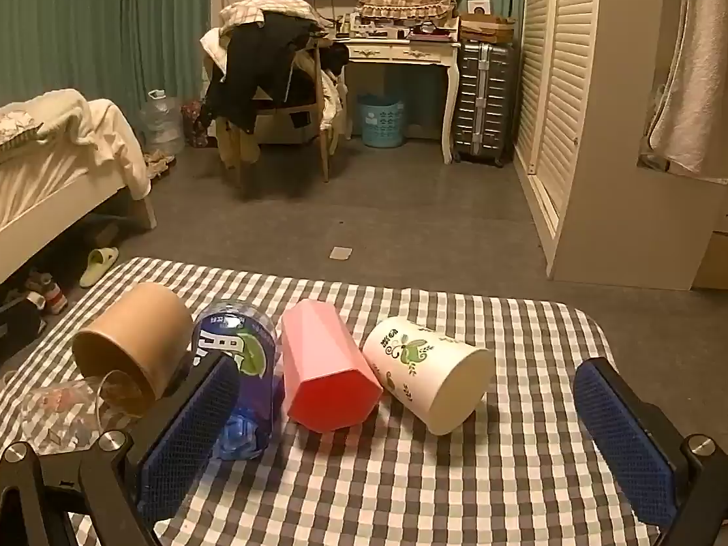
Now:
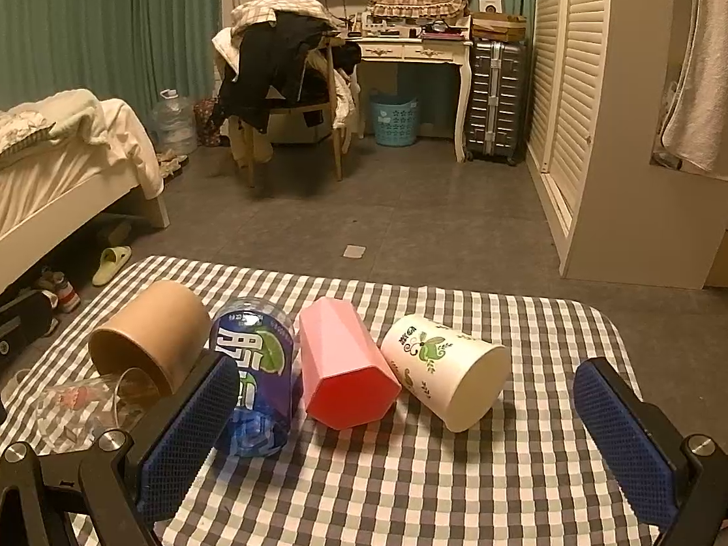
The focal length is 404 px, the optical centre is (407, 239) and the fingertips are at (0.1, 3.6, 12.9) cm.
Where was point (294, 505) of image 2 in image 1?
[276, 509]
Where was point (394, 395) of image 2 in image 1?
[376, 398]
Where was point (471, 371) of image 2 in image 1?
[453, 374]
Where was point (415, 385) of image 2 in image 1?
[397, 388]
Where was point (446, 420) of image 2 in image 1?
[428, 423]
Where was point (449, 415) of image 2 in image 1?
[431, 418]
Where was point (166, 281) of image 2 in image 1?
[149, 283]
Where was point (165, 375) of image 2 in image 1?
[147, 377]
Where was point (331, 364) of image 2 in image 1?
[312, 367]
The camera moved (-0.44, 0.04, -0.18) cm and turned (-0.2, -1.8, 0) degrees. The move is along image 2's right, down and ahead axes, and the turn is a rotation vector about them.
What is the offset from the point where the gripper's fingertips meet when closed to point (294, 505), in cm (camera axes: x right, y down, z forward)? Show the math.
Match in image 1: (276, 509)
Lens distortion: too large to triangulate
Depth ≈ 21.2 cm
Right of the camera ≈ -7.3 cm
Down from the camera ≈ 17.2 cm
From the fingertips = (right, down, depth) - fingertips = (-7.3, 17.2, 21.2) - (0.1, 3.6, 12.9) = (-7.4, 13.6, 8.3) cm
Is that point where the fingertips would close? no
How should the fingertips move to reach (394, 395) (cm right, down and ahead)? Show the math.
Match in image 1: (376, 398)
Lens distortion: small
Corrected for the turn = (376, 398) rotated by (0.2, 1.8, 0) degrees = (389, 396)
Parallax in x = 389 - 394 = -5 px, too small to triangulate
Depth ≈ 26.8 cm
Right of the camera ≈ -0.9 cm
Down from the camera ≈ 10.9 cm
From the fingertips = (right, down, depth) - fingertips = (-0.9, 10.9, 26.8) - (0.1, 3.6, 12.9) = (-1.0, 7.3, 13.9) cm
Is that point where the fingertips would close? no
